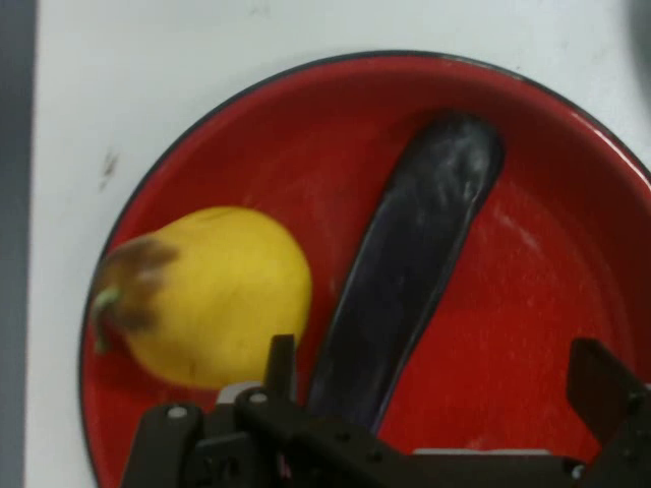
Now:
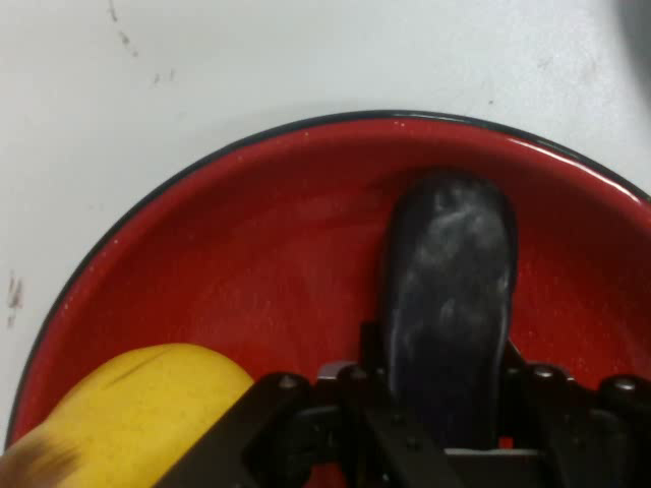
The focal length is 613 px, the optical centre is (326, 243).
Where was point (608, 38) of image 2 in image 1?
[618, 32]
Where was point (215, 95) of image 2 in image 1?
[297, 31]
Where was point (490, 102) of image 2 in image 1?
[517, 68]
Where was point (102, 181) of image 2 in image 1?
[194, 86]
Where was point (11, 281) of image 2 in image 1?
[108, 155]
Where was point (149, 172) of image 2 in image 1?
[233, 85]
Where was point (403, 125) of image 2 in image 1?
[447, 65]
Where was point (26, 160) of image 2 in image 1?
[136, 61]
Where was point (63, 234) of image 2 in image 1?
[156, 124]
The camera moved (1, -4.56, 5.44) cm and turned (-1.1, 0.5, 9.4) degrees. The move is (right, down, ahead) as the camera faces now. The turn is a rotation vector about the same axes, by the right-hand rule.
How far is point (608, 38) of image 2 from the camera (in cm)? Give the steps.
Match in image 1: (618, 32)
Lens distortion: small
Without the rotation = (618, 32) rotated by (1.1, -0.5, -9.4) degrees = (574, -25)
Parallax in y = -25 - 38 = -63 px
Pixels from centre = -25 - 243 = -268 px
Depth = (focal length · move down - pixels from centre · move ahead) / parallax = (613 · (-4.56) - (-268) · 5.44) / (-63) = (-2795.28 - (-1457.92)) / (-63) = -1337.36 / (-63) = 21.2 cm
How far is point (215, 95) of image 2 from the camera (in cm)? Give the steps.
Match in image 1: (297, 31)
Lens distortion: small
Without the rotation = (297, 31) rotated by (1.1, -0.5, -9.4) degrees = (256, 26)
Parallax in y = 26 - 95 = -69 px
Pixels from centre = 26 - 243 = -217 px
Depth = (focal length · move down - pixels from centre · move ahead) / parallax = (613 · (-4.56) - (-217) · 5.44) / (-69) = (-2795.28 - (-1180.48)) / (-69) = -1614.8 / (-69) = 23.4 cm
